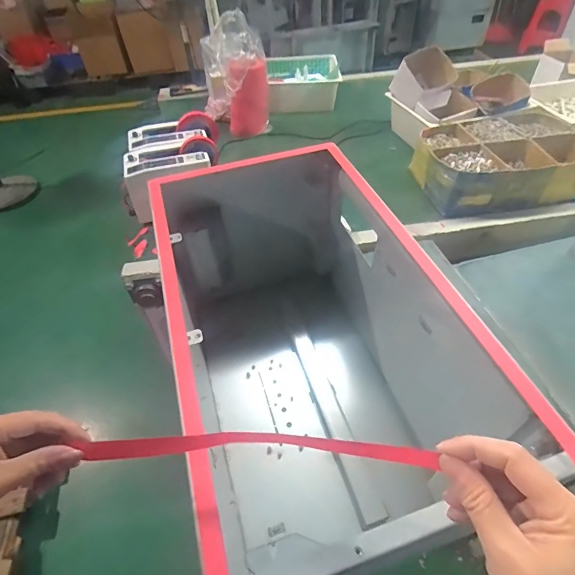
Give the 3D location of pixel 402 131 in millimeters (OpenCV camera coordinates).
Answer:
(382, -518, 1265)

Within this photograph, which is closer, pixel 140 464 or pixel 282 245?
pixel 282 245

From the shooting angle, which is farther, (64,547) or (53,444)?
(64,547)

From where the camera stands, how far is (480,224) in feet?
3.036

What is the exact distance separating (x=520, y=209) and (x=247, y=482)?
2.909 ft

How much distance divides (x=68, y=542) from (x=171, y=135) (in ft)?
4.064

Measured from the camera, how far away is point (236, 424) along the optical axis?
0.642 meters

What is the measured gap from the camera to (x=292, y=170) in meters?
0.638

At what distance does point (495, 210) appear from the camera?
3.150 ft

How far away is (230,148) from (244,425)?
99.4cm

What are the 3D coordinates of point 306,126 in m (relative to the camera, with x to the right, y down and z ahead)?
(0.072, -0.604, 1.433)

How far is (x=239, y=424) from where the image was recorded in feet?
2.100

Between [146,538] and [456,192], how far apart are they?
1.320 m

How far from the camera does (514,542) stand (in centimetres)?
19.5

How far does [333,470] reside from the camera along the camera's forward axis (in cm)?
59.1

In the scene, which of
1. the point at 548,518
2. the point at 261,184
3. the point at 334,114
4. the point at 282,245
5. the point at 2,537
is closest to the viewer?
the point at 548,518

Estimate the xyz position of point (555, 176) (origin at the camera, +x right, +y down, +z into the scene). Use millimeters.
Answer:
(647, -266, 917)

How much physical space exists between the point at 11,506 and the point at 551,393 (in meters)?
1.435

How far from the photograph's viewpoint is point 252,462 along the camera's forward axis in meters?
0.597

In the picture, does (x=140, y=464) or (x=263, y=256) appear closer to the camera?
(x=263, y=256)

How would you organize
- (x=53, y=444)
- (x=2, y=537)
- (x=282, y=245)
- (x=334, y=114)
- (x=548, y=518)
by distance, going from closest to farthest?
(x=548, y=518), (x=53, y=444), (x=282, y=245), (x=2, y=537), (x=334, y=114)

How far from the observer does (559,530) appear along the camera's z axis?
0.611 ft

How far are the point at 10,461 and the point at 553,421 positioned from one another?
42.3 centimetres
